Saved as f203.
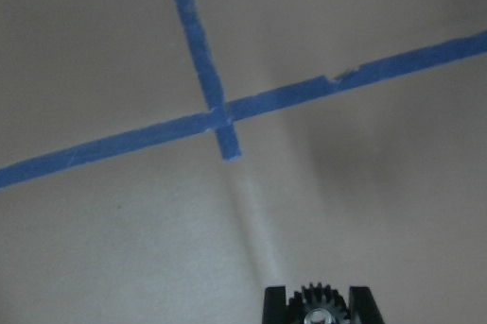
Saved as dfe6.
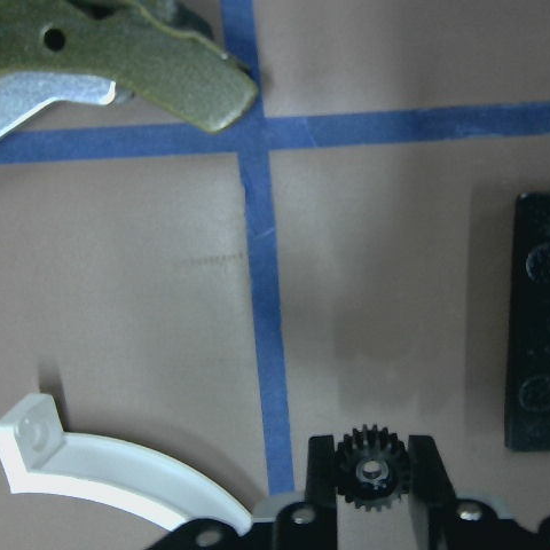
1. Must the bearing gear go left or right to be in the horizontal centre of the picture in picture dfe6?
left
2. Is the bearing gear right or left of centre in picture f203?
right
